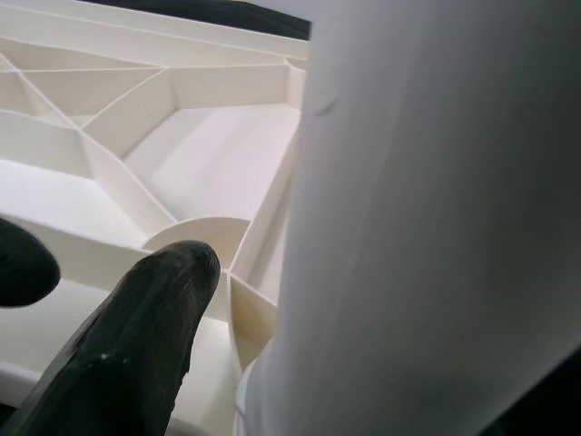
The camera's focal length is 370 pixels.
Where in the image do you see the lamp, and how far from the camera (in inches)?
no lamp visible
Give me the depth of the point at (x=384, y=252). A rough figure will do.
about 2 inches
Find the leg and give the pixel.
(x=436, y=218)
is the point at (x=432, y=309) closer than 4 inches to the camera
yes
